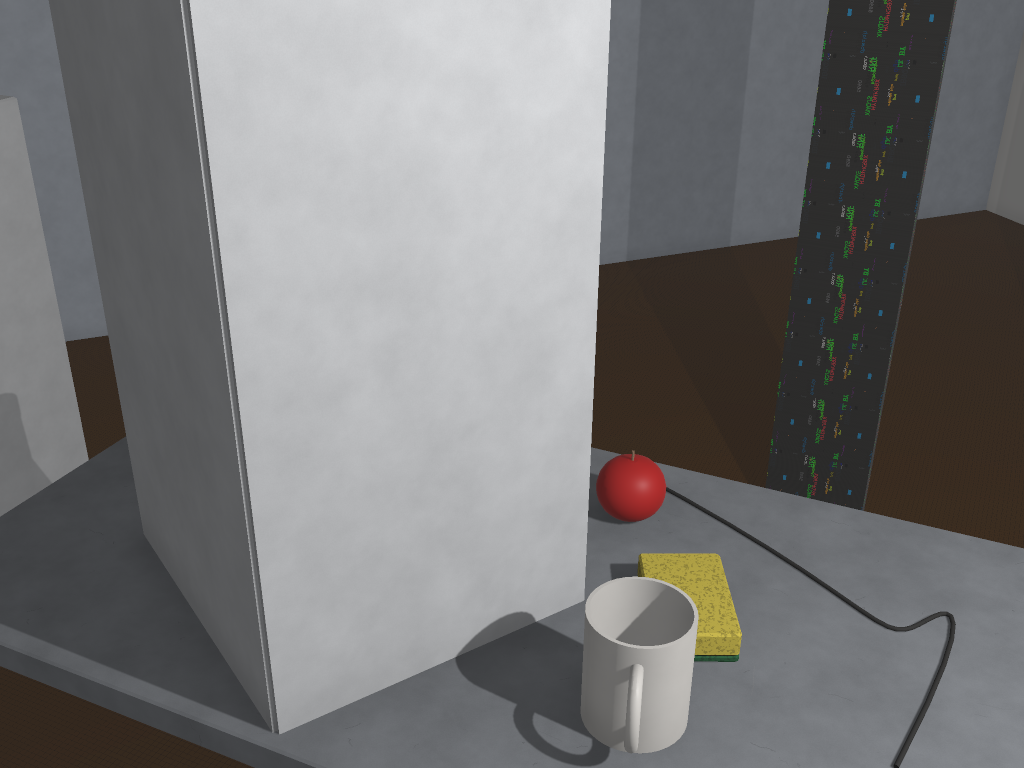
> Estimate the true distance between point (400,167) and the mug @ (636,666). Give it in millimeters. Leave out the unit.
382
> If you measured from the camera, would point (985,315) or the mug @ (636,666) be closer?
mug @ (636,666)
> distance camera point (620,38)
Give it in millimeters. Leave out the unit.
3702
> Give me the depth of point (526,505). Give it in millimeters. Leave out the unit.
890
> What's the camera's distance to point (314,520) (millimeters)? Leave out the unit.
774
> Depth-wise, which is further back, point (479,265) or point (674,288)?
point (674,288)
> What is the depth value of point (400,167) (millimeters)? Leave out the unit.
704
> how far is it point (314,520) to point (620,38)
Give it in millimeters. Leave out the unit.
3229
